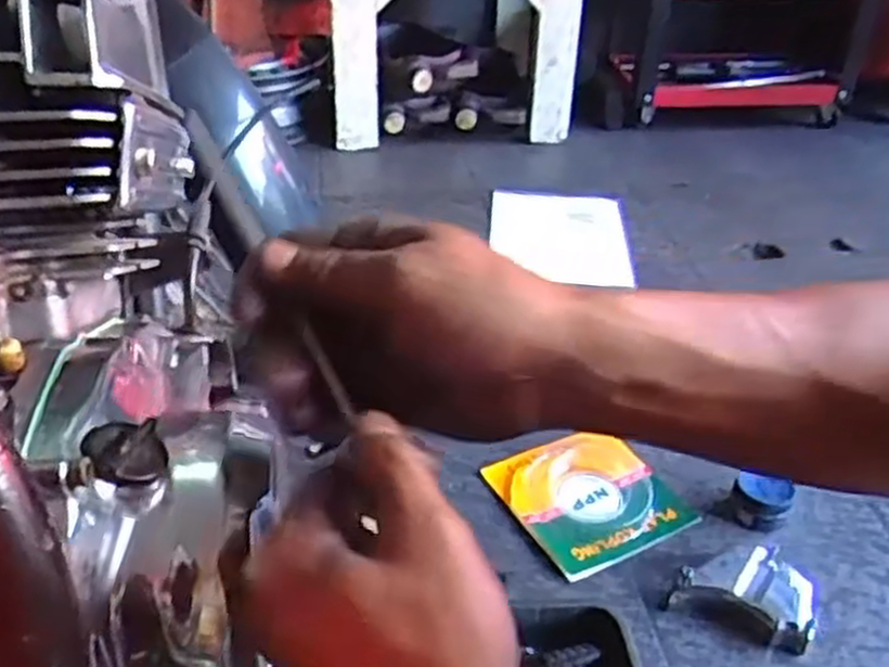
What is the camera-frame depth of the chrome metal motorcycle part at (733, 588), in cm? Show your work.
Opposite edges: (673, 579), (815, 632)
True span across the view ≈ 14.9 cm
Apparent span = √((815 - 673)² + (632 - 579)²) = 152 px
Focal length ≈ 830 px
Depth = focal length · true span / apparent span = 830 · 14.9 / 152 = 81.4 cm
